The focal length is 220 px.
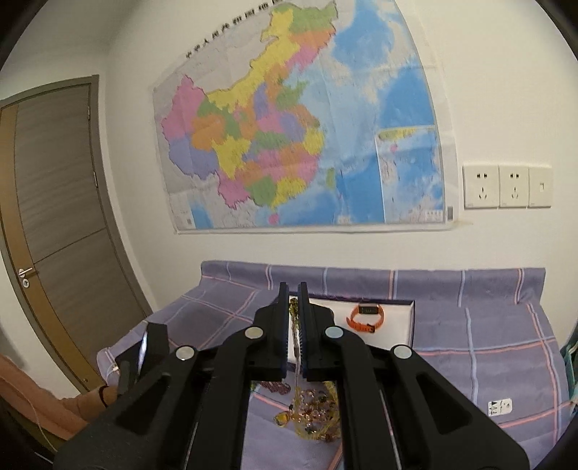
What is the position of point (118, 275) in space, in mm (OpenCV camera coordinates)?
(-1217, 300, 1193)

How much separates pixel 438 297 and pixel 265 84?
64.1cm

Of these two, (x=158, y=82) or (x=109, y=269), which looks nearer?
(x=158, y=82)

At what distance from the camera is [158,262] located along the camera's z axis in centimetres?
109.4

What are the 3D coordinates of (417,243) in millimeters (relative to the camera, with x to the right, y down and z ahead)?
(273, 23, 424)

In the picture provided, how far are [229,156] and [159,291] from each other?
1170 mm

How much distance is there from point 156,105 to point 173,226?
53.3 centimetres

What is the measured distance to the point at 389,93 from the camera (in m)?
0.342

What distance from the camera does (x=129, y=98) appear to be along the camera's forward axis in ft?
2.508

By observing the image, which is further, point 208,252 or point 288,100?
point 208,252

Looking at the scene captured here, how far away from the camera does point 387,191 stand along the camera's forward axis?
0.420 meters

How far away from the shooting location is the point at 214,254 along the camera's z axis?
0.773 meters

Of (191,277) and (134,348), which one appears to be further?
(191,277)

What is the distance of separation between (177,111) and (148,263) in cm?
97.9

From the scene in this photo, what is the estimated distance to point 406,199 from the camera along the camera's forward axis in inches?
15.96

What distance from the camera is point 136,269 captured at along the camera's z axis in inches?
51.52

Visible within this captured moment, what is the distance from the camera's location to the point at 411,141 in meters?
0.361

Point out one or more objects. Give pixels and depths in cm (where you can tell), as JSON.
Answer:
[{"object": "door", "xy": [54, 217]}, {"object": "wall map", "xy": [300, 145], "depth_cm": 47.0}]
